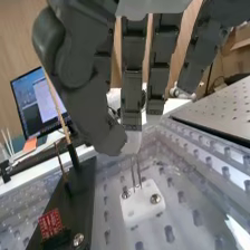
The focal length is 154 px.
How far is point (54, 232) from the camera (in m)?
0.146
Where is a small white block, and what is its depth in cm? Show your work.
Pixel: (140, 203)
Edge pixels: (122, 212), (160, 193)
Size in pixels = √((160 - 122)² + (212 - 193)²) = 42 px
True size ≈ 3.9 cm
Distance = focal length · true size / size in pixels = 154 · 3.9 / 42 = 14.3 cm
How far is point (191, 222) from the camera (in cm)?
11.8
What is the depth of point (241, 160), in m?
0.154
